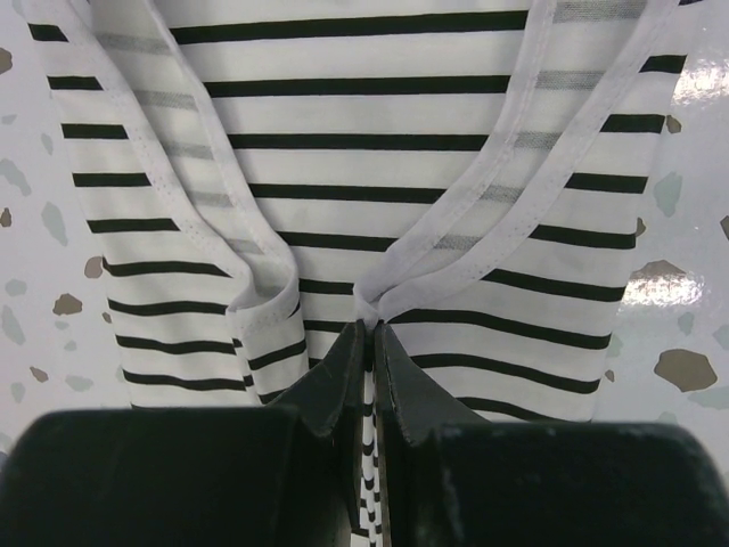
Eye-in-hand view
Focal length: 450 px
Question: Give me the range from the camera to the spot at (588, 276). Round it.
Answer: 16 cm

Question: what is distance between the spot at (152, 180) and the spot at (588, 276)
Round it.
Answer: 17 cm

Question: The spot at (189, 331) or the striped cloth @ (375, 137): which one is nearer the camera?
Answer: the striped cloth @ (375, 137)

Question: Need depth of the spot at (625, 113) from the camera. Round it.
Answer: 14 cm

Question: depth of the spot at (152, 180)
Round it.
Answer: 18 cm

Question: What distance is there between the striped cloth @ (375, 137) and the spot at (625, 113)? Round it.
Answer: 8 cm

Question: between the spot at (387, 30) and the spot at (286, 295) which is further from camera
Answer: the spot at (286, 295)

